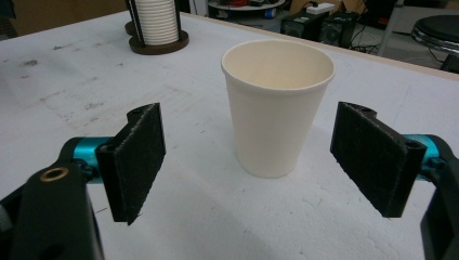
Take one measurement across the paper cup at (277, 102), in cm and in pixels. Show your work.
Real size ≈ 10.8 cm
Edges: (277, 40), (277, 177)
Apparent size = 177 − 40 = 137 px
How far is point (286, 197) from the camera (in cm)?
17.9
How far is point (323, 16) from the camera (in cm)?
158.5
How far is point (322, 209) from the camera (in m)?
0.171
